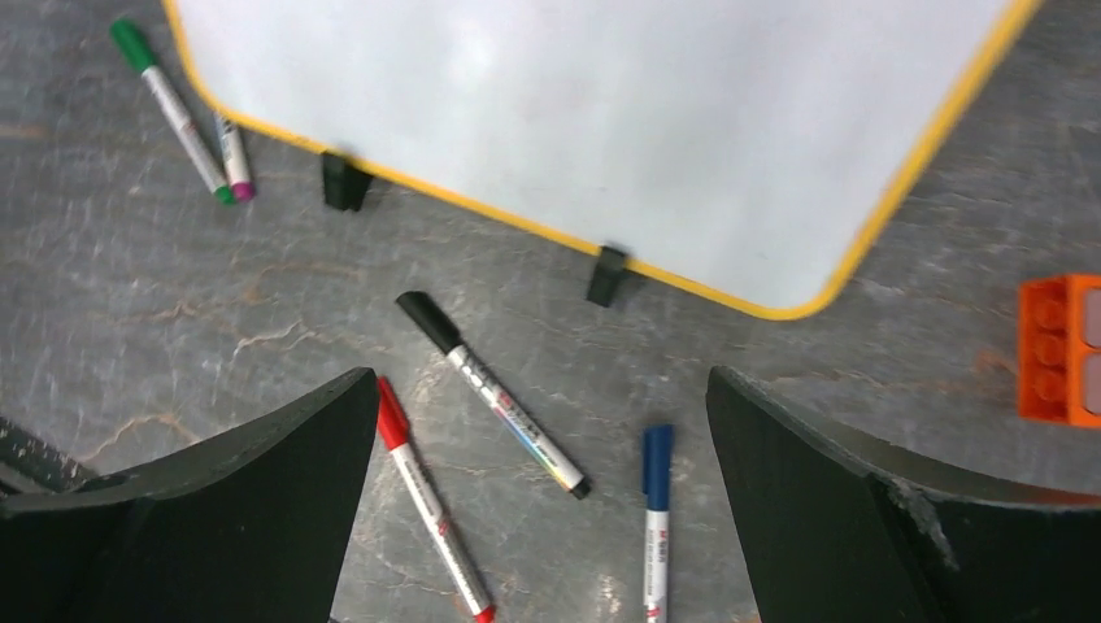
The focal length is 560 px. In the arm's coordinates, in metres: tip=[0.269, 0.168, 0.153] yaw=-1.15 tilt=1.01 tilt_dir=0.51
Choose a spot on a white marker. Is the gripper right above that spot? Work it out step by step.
White marker: pixel (242, 187)
Going straight down, the gripper lands at: (585, 379)
Offset right in the image ≈ -0.195 m
Offset up in the image ≈ 0.110 m
Image right, in the arm's axes = (cos(yaw), sin(yaw)) = (cos(-1.15), sin(-1.15)) = (0.408, -0.913)
Image up, in the arm's axes = (-sin(yaw), cos(yaw)) = (0.913, 0.408)
Move = offset right × image right + offset up × image up = -0.195 × (0.408, -0.913) + 0.110 × (0.913, 0.408) = (0.021, 0.223) m
Goal = tip + move = (0.269, 0.168) + (0.021, 0.223) = (0.290, 0.391) m
Distance to move = √(0.021² + 0.223²) = 0.224 m
Lined up (within 0.02 m)? 0.224 ≥ 0.02, so no
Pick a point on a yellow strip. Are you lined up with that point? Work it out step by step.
Yellow strip: pixel (965, 83)
Going straight down, the gripper lands at: (585, 379)
Offset right in the image ≈ 0.128 m
Offset up in the image ≈ 0.090 m
Image right, in the arm's axes = (cos(yaw), sin(yaw)) = (cos(-1.15), sin(-1.15)) = (0.408, -0.913)
Image up, in the arm's axes = (-sin(yaw), cos(yaw)) = (0.913, 0.408)
Move = offset right × image right + offset up × image up = 0.128 × (0.408, -0.913) + 0.090 × (0.913, 0.408) = (0.134, -0.080) m
Goal = tip + move = (0.269, 0.168) + (0.134, -0.080) = (0.403, 0.088) m
Distance to move = √(0.134² + (-0.080)²) = 0.156 m
Lined up (within 0.02 m)? 0.156 ≥ 0.02, so no
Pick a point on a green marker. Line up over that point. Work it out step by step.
Green marker: pixel (127, 38)
Going straight down, the gripper lands at: (585, 379)
Offset right in the image ≈ -0.273 m
Offset up in the image ≈ 0.207 m
Image right, in the arm's axes = (cos(yaw), sin(yaw)) = (cos(-1.15), sin(-1.15)) = (0.408, -0.913)
Image up, in the arm's axes = (-sin(yaw), cos(yaw)) = (0.913, 0.408)
Move = offset right × image right + offset up × image up = -0.273 × (0.408, -0.913) + 0.207 × (0.913, 0.408) = (0.078, 0.334) m
Goal = tip + move = (0.269, 0.168) + (0.078, 0.334) = (0.347, 0.502) m
Distance to move = √(0.078² + 0.334²) = 0.343 m
Lined up before moving (within 0.02 m)? 0.343 ≥ 0.02, so no
